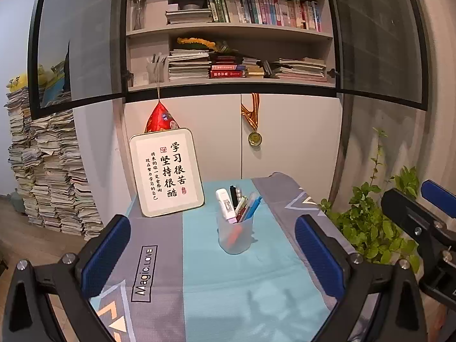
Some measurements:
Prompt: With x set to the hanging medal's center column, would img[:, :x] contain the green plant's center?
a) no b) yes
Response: a

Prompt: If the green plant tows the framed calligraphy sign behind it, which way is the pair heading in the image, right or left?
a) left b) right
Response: b

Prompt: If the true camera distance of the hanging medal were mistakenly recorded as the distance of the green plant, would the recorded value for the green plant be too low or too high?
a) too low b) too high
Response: b

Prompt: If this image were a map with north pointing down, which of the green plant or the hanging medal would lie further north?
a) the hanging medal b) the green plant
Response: b

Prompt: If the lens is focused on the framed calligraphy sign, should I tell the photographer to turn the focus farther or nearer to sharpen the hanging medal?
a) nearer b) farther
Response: b

